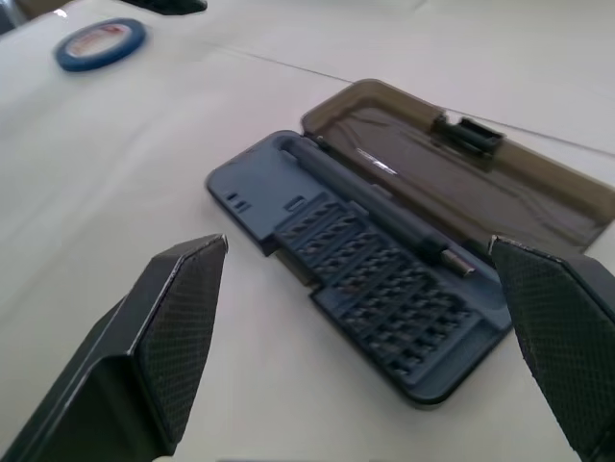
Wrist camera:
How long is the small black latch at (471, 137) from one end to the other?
~1.9 inches
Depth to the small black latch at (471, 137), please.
~10.3 inches
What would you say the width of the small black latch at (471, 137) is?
~0.8 inches
